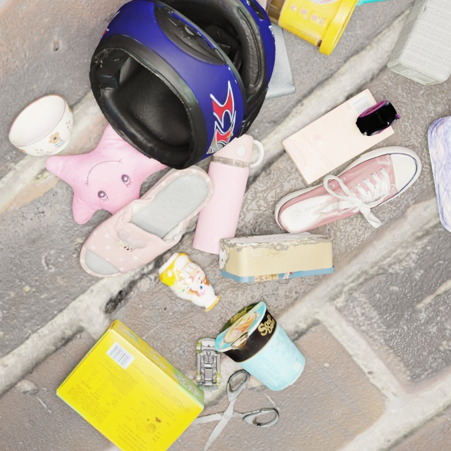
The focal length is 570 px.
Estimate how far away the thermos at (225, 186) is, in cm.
94.8
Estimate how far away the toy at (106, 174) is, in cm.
95.9
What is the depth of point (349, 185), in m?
0.85
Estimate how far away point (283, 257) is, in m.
0.88
